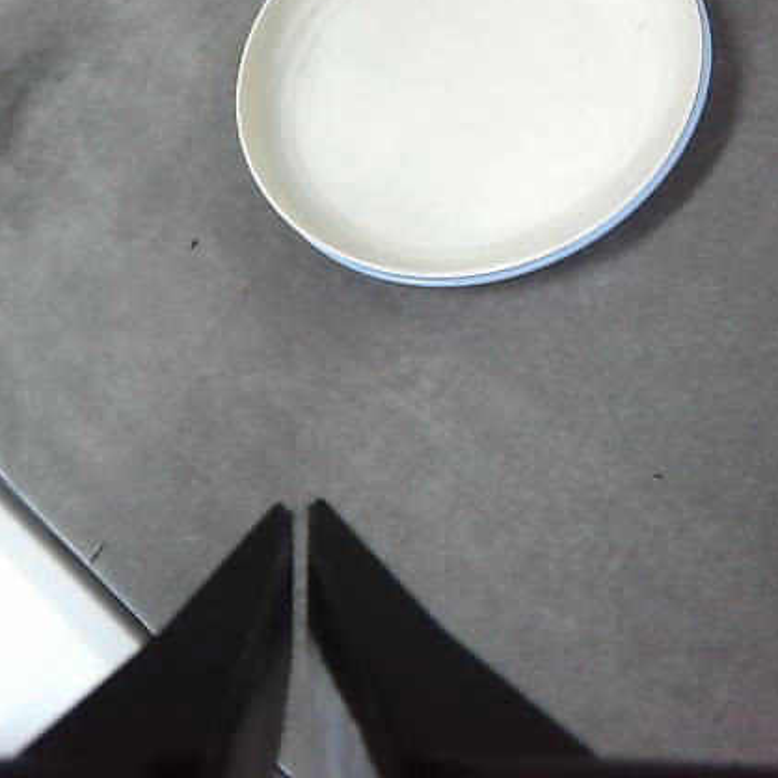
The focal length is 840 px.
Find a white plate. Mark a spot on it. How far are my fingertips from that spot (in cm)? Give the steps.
Where the fingertips would meet: pixel (302, 530), depth: about 12.3 cm
White plate: pixel (477, 69), depth: about 39.7 cm
Ahead = object depth - fingertip depth = 39.7 - 12.3 = 27.4 cm
Right of the fingertips: about 8.5 cm
Down from the fingertips: about -15.2 cm
Straight-line distance = sqrt(ahead^2 + right^2 + down^2) = sqrt(27.4^2 + 8.5^2 + (-15.2)^2) = 32.5 cm
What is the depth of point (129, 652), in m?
0.363
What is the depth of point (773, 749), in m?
0.276
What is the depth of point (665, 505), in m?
0.311
